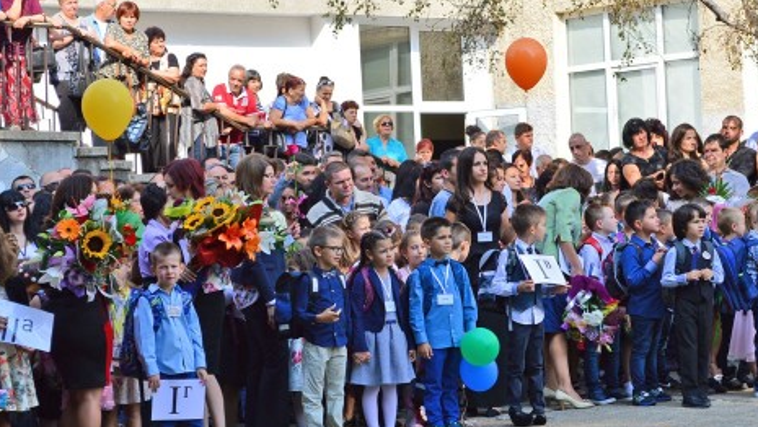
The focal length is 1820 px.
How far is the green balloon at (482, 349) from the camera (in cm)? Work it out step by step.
Endpoints: (459, 346), (500, 346)
Real size ≈ 26.3 cm
Apparent size = 500 - 459 = 41 px
Depth = focal length * real size / apparent size = 1820 * 26.3 / 41 = 1167.5 cm
